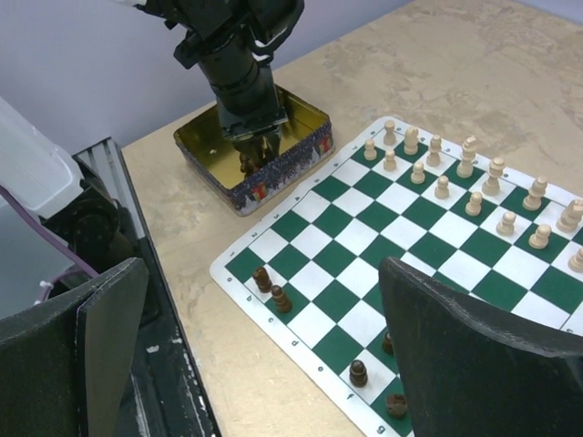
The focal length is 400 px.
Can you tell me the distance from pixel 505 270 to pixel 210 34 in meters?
0.364

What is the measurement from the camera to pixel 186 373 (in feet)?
1.312

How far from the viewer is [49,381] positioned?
7.8cm

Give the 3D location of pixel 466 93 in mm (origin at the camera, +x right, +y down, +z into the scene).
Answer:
(247, -177, 576)

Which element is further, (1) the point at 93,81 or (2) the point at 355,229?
(1) the point at 93,81

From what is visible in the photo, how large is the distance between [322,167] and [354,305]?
20.6 centimetres

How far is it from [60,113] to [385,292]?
2.173ft

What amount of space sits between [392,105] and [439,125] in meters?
0.079

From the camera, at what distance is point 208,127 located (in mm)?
598

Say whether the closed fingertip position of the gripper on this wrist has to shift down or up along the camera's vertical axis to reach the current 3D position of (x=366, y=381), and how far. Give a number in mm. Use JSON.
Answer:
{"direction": "down", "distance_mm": 132}

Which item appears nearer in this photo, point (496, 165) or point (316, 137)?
point (496, 165)

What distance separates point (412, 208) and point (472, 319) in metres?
0.398

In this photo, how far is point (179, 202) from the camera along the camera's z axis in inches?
22.02

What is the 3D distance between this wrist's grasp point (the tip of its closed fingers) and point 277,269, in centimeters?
31.2

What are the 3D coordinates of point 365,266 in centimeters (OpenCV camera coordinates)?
(8.0, 5.2, 43.7)

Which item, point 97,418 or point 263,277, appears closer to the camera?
point 97,418

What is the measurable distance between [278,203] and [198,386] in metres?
0.242

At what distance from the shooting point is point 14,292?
51.4 cm

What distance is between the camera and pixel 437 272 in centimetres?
41.6

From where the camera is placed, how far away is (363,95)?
0.620m

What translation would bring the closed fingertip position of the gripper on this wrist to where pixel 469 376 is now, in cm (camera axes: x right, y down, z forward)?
(4.9, 1.6, -6.4)

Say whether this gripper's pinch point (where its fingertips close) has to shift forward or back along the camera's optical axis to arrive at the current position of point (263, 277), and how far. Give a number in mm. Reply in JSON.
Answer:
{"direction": "forward", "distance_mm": 281}

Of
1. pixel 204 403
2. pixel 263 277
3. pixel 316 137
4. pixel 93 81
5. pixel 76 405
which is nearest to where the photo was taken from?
pixel 76 405

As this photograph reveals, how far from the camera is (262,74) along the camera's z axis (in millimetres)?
476

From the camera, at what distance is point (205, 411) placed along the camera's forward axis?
0.375m

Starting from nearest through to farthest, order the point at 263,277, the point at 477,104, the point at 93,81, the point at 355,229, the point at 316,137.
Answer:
the point at 263,277 < the point at 355,229 < the point at 316,137 < the point at 477,104 < the point at 93,81

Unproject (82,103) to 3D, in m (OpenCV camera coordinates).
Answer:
(-0.344, -0.189, 0.628)
